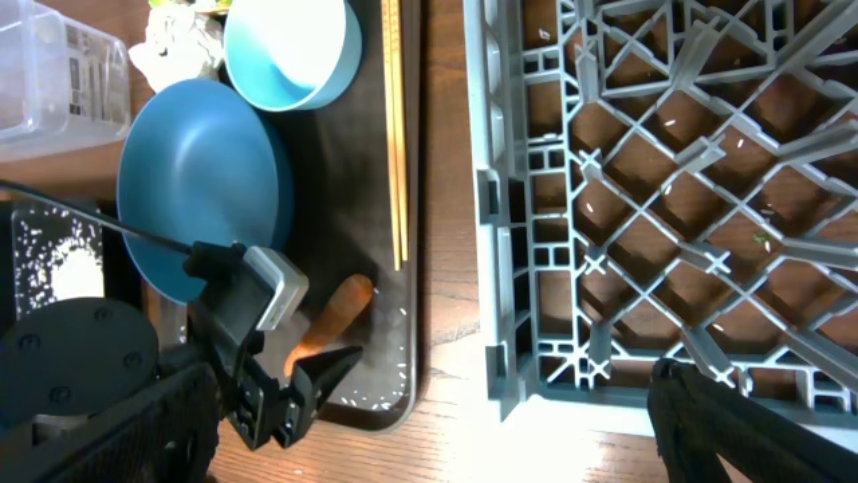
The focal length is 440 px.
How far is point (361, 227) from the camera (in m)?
0.375
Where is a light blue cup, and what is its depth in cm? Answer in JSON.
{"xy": [292, 42], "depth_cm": 38.6}
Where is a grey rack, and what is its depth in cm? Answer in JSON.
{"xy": [555, 364], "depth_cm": 31.0}
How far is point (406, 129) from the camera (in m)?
0.350
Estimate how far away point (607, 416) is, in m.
0.283
